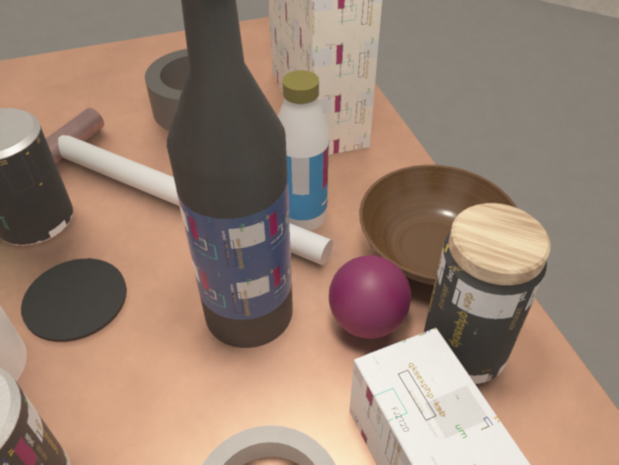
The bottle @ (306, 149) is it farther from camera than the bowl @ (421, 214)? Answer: No
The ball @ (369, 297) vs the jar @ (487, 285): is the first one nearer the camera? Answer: No
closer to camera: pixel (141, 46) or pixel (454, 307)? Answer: Pixel (454, 307)
